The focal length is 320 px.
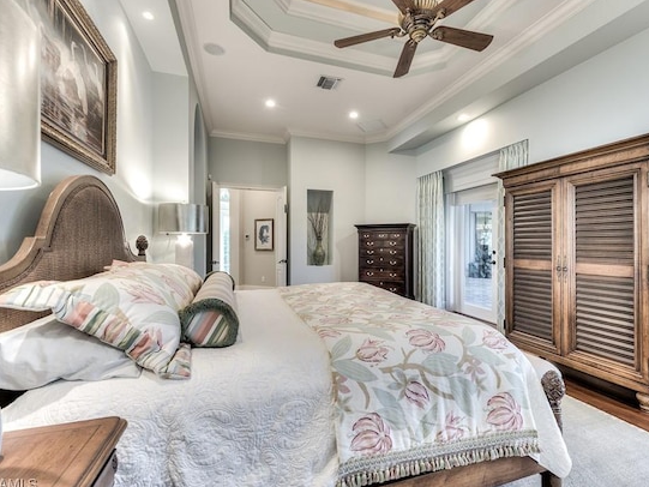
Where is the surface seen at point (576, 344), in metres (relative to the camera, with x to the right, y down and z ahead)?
(2.01, 0.81, 2.43)

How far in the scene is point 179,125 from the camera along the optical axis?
3.09m

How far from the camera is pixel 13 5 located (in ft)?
1.77

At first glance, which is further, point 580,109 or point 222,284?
point 580,109

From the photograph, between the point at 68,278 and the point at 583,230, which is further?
the point at 583,230

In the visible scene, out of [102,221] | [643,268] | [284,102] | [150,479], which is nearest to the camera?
[150,479]

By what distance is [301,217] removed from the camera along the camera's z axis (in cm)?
522

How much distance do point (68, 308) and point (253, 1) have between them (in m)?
2.85

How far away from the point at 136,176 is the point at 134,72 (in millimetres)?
812

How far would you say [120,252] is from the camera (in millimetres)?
1893

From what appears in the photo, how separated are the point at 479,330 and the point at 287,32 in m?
3.14

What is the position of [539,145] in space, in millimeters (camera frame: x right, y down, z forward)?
(2234, -1014, 3176)

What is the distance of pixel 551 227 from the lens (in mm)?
2644

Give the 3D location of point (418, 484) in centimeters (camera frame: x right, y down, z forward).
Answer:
(33, 85, 110)

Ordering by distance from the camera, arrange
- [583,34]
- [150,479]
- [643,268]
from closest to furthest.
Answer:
1. [150,479]
2. [643,268]
3. [583,34]

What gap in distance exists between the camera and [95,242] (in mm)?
1582

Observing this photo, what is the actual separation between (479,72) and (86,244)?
3.83 meters

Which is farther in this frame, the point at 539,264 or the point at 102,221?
the point at 539,264

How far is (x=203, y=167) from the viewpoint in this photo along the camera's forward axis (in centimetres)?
449

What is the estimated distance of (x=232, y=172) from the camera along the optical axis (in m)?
5.40

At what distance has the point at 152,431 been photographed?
35.9 inches

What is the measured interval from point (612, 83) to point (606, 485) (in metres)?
2.95

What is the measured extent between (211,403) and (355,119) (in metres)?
4.58
